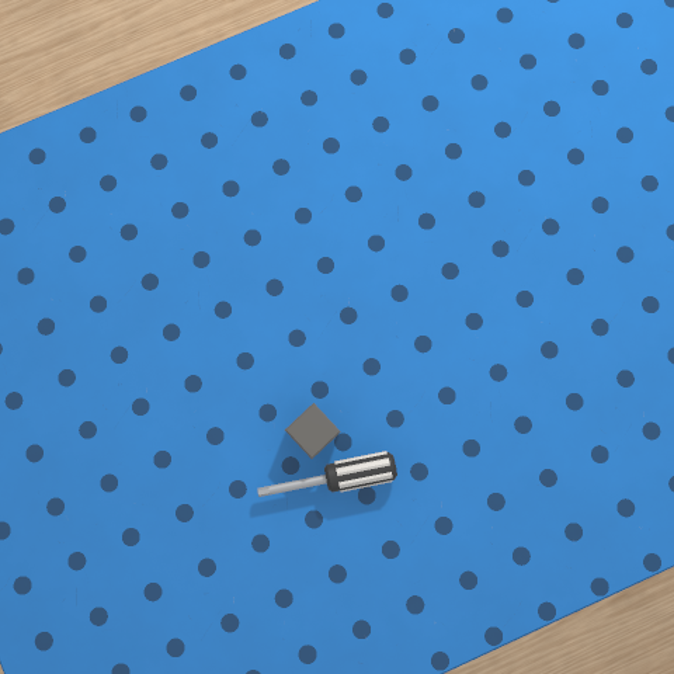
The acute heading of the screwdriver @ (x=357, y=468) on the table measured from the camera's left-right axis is 11 degrees.
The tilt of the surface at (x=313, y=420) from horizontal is 0 degrees.
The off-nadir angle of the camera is 7 degrees.
